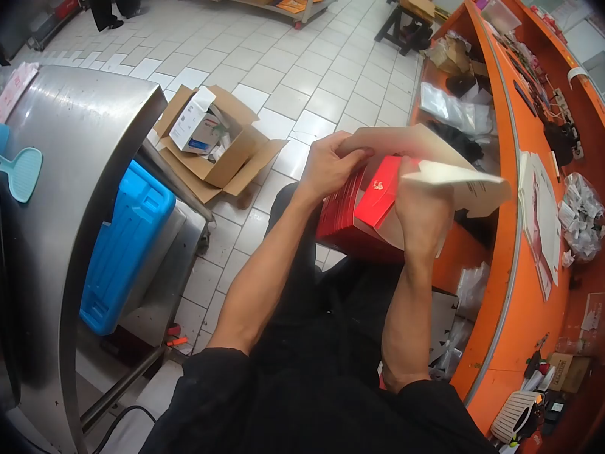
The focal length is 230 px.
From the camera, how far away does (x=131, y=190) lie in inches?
21.11

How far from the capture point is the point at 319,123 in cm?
118.7

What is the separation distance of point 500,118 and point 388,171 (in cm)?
56.1

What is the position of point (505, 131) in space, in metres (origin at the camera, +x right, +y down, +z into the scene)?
(0.583, -0.272, 0.432)

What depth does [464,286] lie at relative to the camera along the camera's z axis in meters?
0.928

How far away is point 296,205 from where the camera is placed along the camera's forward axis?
0.336m

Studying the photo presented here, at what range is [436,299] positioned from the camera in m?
0.892

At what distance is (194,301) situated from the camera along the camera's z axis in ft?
2.822

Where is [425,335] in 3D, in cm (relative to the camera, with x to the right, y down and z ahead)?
(17.2, 15.4, 26.9)

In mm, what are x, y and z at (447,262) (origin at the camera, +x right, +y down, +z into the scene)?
(656, 166, 902)

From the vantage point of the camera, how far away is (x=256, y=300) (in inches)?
12.39

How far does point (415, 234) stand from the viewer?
251 millimetres

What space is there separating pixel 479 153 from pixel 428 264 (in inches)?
55.69

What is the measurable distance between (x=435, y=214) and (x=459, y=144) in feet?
4.109

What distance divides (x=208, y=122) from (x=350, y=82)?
0.971m

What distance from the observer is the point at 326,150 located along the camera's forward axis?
33.4cm
